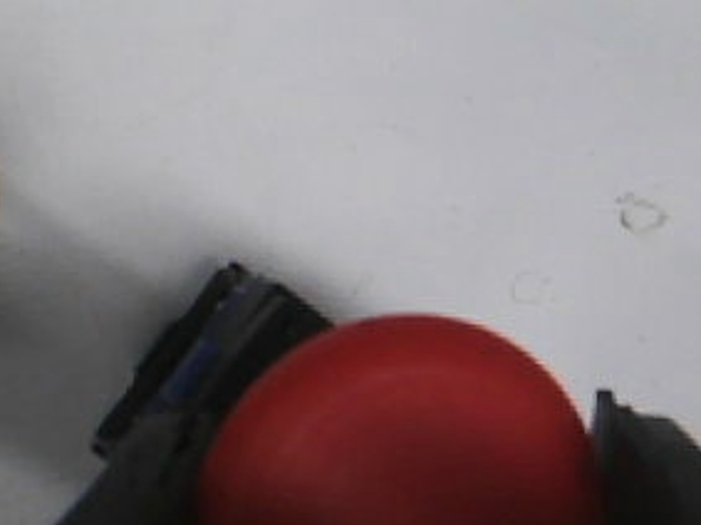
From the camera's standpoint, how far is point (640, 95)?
0.646 ft

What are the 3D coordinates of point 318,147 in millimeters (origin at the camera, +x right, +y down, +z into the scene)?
(-5, -17, 179)

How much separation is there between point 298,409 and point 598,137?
10.7 centimetres

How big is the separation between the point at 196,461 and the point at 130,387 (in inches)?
2.43

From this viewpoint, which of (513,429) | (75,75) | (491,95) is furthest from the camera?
(491,95)

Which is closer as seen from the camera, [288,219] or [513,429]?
[513,429]

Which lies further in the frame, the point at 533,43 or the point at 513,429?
the point at 533,43

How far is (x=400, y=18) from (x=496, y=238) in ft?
0.122

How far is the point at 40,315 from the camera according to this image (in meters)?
0.167

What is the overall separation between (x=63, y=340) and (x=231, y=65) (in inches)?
1.78

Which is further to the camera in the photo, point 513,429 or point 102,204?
point 102,204

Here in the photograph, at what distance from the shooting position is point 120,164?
17.0cm

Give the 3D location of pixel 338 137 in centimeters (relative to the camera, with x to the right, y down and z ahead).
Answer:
(-0.2, -1.9, 18.0)

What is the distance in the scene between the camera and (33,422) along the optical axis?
168mm

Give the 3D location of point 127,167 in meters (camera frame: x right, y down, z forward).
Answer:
(-0.031, -0.013, 0.171)

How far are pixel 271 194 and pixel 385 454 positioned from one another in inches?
3.18

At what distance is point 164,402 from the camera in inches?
6.08

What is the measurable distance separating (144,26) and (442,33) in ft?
0.149

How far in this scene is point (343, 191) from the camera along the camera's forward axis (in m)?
0.181

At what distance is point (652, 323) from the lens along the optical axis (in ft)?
0.653

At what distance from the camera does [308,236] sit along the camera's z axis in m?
0.179

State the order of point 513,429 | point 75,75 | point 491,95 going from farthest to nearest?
1. point 491,95
2. point 75,75
3. point 513,429

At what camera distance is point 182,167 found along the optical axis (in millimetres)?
173
